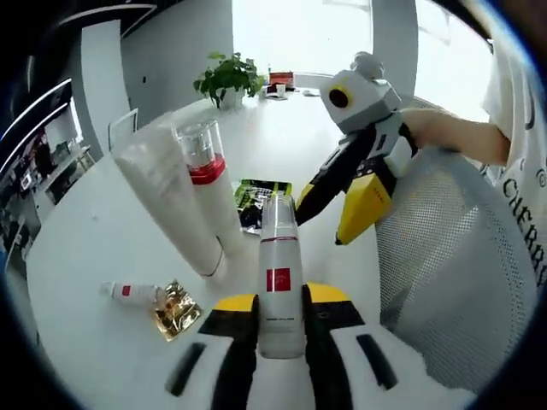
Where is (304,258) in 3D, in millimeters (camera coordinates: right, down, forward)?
(36, 70, 224)

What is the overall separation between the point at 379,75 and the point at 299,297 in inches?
8.31

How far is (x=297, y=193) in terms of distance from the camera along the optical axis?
31.8 centimetres

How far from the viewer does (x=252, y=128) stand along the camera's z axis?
0.578 metres

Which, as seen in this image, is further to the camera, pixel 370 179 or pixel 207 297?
pixel 207 297

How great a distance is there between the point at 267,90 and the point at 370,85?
127.7 cm

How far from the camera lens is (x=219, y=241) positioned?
0.195 meters

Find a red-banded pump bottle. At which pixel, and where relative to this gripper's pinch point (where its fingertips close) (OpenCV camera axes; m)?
[208,184], offset (-0.057, -0.067, 0.026)

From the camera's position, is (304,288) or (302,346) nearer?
(302,346)

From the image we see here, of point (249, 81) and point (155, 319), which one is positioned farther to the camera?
point (249, 81)

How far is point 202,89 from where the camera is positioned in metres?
0.767

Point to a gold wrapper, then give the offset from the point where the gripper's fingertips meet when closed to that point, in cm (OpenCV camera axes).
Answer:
[176,309], offset (-12.0, 7.8, 4.2)

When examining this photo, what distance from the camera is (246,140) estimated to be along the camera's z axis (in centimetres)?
50.0

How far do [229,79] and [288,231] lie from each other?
0.915 m

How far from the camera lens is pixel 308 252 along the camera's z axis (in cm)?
23.1

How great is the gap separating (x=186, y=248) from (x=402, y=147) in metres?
0.189

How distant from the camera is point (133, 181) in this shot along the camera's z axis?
7.9 centimetres

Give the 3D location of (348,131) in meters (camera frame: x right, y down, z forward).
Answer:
(0.083, -0.085, 0.187)

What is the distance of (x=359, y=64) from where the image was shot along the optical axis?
12.6cm

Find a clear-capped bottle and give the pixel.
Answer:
(279, 282)
